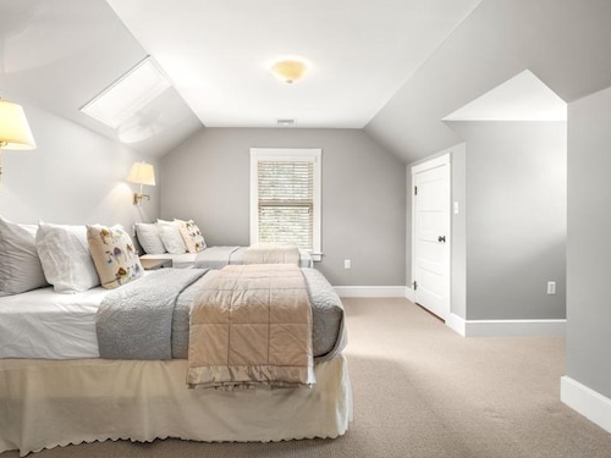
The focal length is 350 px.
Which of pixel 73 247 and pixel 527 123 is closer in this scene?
pixel 73 247

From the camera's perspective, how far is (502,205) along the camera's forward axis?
3.61 m

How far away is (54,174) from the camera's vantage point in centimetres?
254

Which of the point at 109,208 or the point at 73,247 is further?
the point at 109,208

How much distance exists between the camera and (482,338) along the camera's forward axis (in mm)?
3585

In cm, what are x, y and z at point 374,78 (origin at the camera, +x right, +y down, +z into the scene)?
(64, -141, 333)

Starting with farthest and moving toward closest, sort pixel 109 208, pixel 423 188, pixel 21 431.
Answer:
pixel 423 188, pixel 109 208, pixel 21 431

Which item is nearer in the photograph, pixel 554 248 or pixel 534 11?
pixel 534 11

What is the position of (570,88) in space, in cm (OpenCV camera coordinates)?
(161, -86, 224)

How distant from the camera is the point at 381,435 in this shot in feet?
6.41

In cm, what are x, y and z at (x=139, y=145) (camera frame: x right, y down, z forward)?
(-196, -98, 407)

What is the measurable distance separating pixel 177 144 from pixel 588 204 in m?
4.55

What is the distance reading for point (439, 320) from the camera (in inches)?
165

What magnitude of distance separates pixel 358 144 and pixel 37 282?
426 centimetres

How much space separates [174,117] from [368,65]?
2.30 m

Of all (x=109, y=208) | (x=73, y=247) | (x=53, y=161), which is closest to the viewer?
(x=73, y=247)

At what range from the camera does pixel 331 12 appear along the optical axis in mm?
2241

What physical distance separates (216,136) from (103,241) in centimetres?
320

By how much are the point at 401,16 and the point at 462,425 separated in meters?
2.50

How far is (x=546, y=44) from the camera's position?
6.94 feet

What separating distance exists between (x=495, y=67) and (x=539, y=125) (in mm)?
1403

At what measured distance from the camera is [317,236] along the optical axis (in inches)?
204

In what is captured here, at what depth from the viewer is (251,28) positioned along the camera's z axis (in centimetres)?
240
